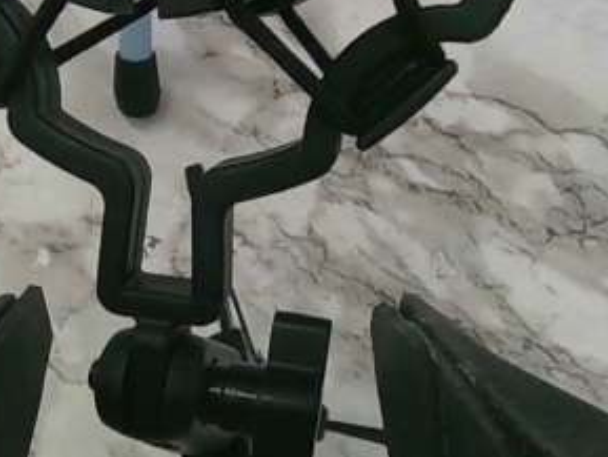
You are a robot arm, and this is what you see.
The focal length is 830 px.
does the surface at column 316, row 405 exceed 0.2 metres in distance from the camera No
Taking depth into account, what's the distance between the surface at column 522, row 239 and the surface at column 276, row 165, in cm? Somewhere around 22.4 centimetres.
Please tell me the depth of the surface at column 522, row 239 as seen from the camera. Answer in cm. Close to 32.2 centimetres.
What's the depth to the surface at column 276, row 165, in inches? It's roughly 4.6 inches from the lens.
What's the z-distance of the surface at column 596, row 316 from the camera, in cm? Close to 31.3 centimetres.
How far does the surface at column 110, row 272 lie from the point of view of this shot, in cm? 12.0 centimetres from the camera.
